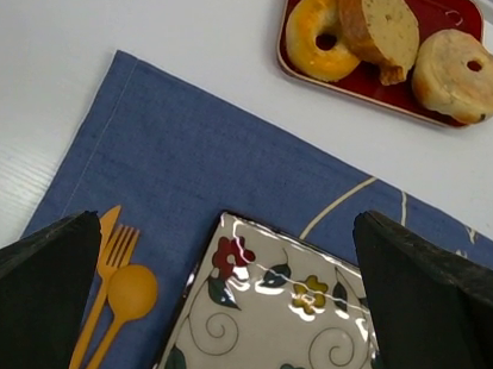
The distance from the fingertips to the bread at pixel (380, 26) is 362 mm.
